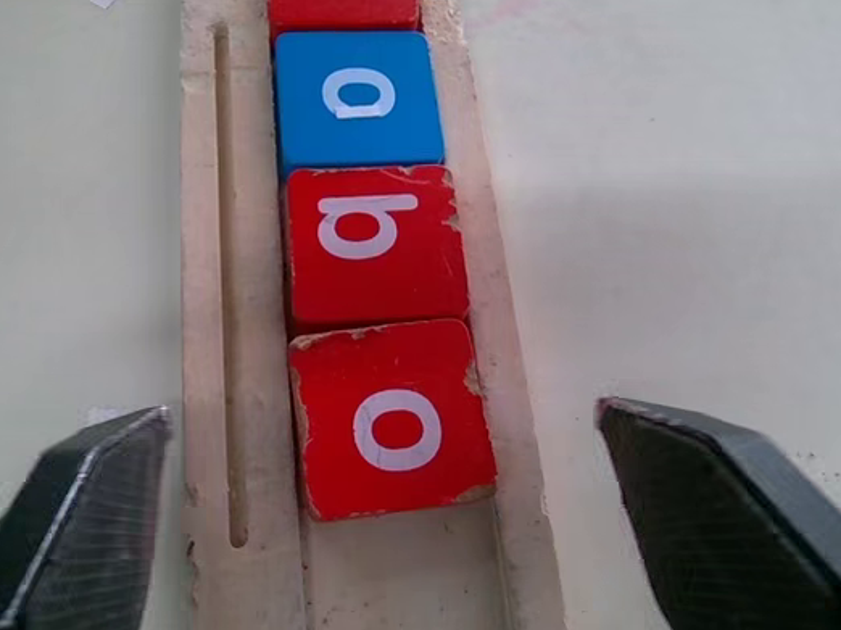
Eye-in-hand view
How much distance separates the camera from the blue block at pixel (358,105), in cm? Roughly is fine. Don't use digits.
Thirteen centimetres

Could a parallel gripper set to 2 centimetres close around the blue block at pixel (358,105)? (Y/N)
N

